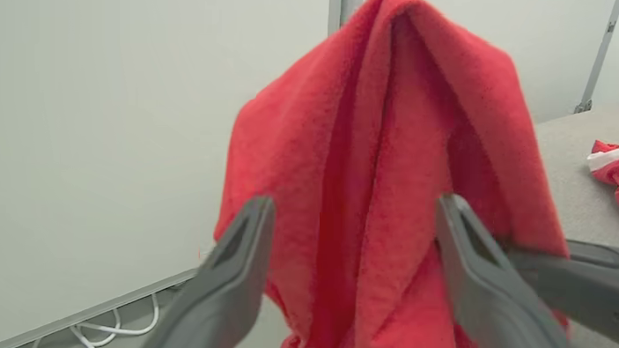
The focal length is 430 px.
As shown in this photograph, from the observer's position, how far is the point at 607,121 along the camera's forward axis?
0.761m

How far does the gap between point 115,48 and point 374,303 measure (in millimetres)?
568

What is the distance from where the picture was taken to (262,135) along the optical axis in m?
0.146

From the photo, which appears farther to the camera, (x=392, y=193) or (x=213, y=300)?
(x=392, y=193)

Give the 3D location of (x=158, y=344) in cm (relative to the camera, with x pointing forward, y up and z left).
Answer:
(7.0, -2.7, 2.3)

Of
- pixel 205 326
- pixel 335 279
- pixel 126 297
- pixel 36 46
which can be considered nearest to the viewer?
pixel 205 326

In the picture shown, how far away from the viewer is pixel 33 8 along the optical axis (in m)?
0.527

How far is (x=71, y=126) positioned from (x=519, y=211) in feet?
1.980

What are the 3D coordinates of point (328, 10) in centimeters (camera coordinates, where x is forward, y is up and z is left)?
(74.7, 28.3, -3.5)

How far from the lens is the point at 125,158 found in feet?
2.154

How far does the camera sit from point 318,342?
17.4cm

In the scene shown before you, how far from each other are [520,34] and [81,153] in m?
1.001

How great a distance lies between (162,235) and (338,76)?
67.8cm

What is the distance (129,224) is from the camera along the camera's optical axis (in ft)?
2.303

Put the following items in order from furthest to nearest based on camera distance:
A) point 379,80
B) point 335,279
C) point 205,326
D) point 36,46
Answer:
point 36,46, point 335,279, point 379,80, point 205,326

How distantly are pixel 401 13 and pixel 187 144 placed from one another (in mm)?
623

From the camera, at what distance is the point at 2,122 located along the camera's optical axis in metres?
0.556

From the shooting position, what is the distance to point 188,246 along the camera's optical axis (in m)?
0.781

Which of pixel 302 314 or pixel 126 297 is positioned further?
pixel 126 297

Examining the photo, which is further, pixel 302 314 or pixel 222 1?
pixel 222 1

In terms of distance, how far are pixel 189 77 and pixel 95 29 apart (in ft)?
0.442

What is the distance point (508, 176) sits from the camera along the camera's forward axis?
12.8 centimetres

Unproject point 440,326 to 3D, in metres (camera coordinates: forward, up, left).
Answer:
(0.134, -0.049, -0.042)
